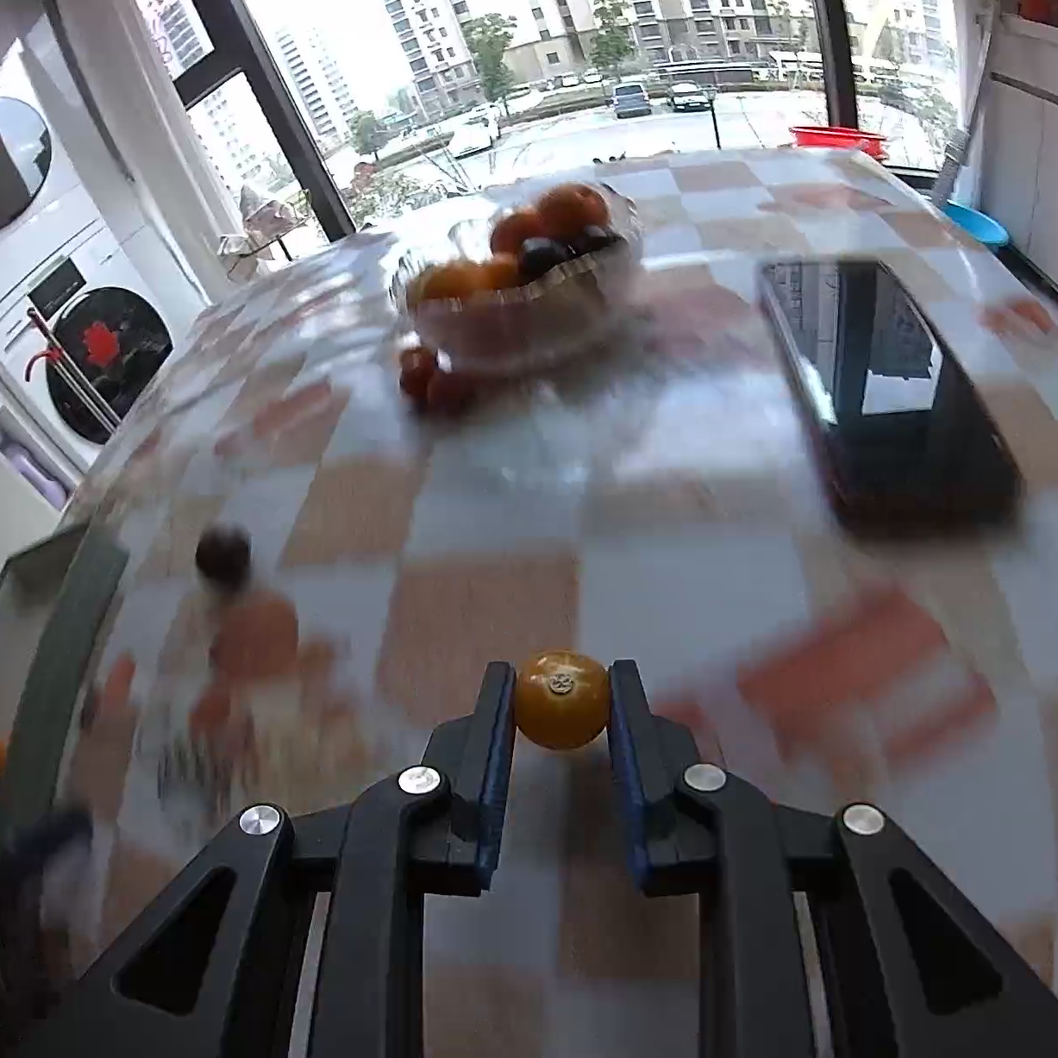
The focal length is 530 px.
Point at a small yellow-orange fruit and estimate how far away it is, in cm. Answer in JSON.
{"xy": [563, 701], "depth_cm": 10.9}
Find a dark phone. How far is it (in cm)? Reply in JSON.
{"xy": [886, 389], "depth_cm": 16.1}
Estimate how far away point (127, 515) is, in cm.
28.5
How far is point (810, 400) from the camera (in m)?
0.168
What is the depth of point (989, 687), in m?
0.104
